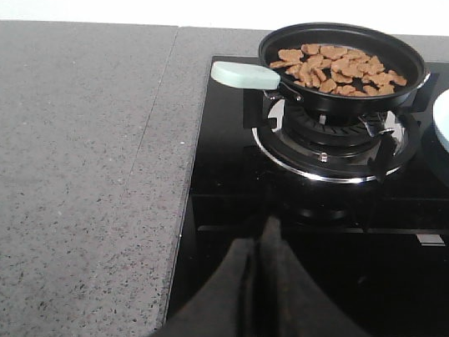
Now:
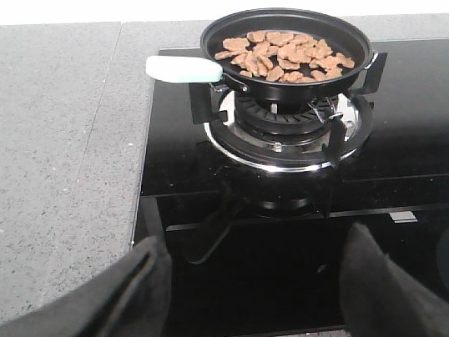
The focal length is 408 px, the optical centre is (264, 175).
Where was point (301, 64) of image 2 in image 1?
[354, 79]
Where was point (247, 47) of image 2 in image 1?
[301, 59]
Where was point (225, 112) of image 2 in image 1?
[275, 119]
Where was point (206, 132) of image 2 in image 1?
[254, 137]
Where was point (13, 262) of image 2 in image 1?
[69, 243]
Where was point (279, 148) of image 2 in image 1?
[325, 159]
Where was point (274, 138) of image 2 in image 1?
[320, 148]
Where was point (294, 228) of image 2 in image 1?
[335, 238]
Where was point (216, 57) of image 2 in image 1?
[271, 66]
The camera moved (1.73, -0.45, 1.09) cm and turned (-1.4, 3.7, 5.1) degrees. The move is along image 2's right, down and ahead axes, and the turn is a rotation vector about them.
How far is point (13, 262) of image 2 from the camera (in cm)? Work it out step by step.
Match in image 1: (69, 243)
Lens distortion: small
With the camera's turn undone = (69, 243) rotated by (1.4, -3.7, -5.1) degrees = (43, 254)
Disparity in x = 43 − 13 = 30 px
Pixels from centre = 43 − 264 = -221 px
Depth = (focal length × move right − pixels from centre × move ahead) ÷ disparity = (408 × 1.73 − (-221) × 1.09) ÷ 30 = (705.84 − (-240.89)) ÷ 30 = 946.73 ÷ 30 = 31.6 cm
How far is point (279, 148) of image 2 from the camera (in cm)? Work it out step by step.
Match in image 1: (325, 159)
Lens distortion: small
With the camera's turn undone = (325, 159) rotated by (1.4, -3.7, -5.1) degrees = (296, 145)
Disparity in x = 296 − 279 = 17 px
Pixels from centre = 296 − 264 = 32 px
Depth = (focal length × move right − pixels from centre × move ahead) ÷ disparity = (408 × 1.73 − 32 × 1.09) ÷ 17 = (705.84 − 34.88) ÷ 17 = 670.96 ÷ 17 = 39.5 cm
